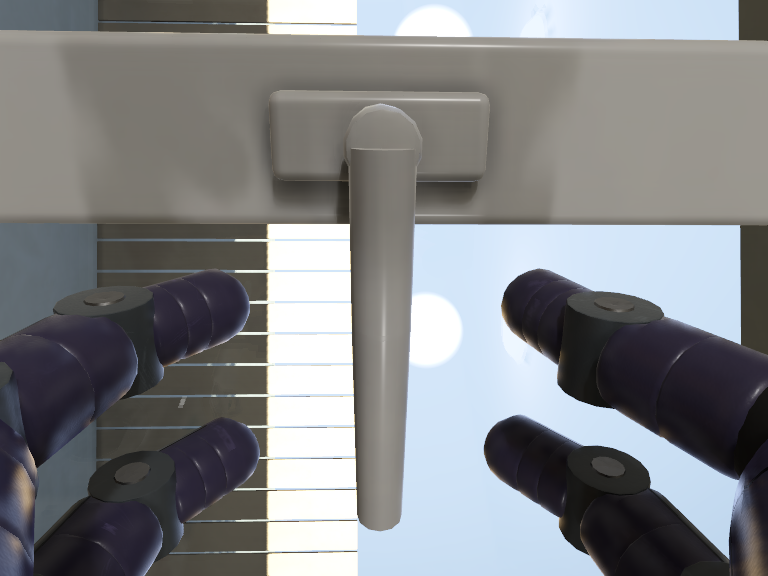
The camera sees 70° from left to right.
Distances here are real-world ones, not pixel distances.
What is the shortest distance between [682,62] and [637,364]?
0.126 metres

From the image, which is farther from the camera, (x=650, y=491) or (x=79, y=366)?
(x=650, y=491)

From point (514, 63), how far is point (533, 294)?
0.086 m

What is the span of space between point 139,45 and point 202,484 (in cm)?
13.3

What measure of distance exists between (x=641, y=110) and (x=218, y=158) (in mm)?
142

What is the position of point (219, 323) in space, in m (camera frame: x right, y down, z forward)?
(-0.039, 0.008, 0.132)

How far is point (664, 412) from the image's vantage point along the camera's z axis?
0.315ft

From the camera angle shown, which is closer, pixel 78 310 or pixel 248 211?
pixel 78 310

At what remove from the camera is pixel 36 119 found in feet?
0.583

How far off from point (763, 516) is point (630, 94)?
6.05 inches

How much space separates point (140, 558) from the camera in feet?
0.385

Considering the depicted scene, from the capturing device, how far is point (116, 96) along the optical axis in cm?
17.6

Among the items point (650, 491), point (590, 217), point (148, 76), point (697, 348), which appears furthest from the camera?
point (590, 217)

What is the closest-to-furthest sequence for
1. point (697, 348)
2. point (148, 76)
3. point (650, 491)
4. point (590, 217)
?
point (697, 348) < point (650, 491) < point (148, 76) < point (590, 217)

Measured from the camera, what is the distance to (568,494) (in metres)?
0.136

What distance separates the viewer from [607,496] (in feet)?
0.414

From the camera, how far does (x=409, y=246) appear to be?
0.481ft

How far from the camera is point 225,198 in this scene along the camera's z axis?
0.188 metres

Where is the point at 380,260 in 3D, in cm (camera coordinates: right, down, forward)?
(-0.1, -0.7, 14.4)

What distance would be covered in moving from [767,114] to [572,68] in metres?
0.069

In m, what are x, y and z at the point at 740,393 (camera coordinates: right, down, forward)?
(0.056, 0.017, 0.086)

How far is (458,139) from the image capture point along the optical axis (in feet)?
0.572

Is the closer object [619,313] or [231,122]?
[619,313]
